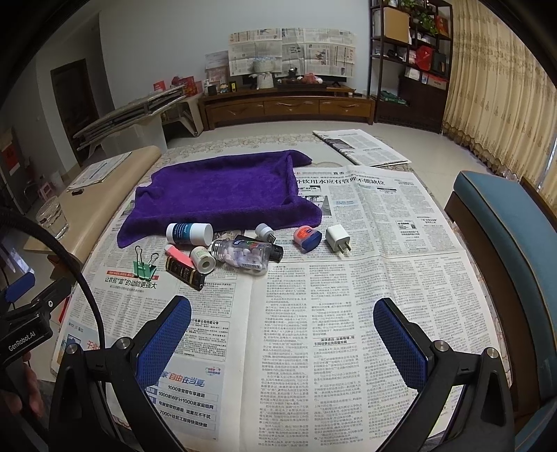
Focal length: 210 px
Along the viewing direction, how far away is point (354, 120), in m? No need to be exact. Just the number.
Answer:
1.96
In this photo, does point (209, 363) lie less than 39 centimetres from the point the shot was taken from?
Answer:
Yes.
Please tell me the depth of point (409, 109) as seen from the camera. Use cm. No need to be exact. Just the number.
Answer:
184
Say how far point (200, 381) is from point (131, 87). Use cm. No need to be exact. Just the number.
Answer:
322
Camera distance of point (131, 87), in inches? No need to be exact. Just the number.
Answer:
68
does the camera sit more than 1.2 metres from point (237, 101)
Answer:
Yes.
